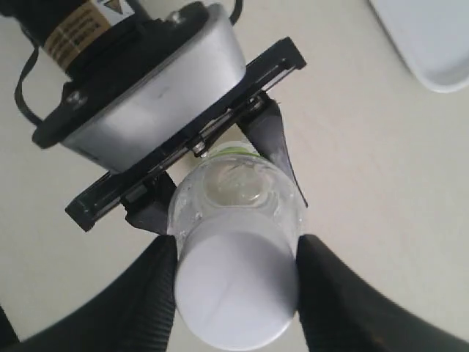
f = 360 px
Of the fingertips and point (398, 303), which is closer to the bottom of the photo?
point (398, 303)
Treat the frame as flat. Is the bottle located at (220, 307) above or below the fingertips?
below
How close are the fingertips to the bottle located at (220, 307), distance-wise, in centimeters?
4.5
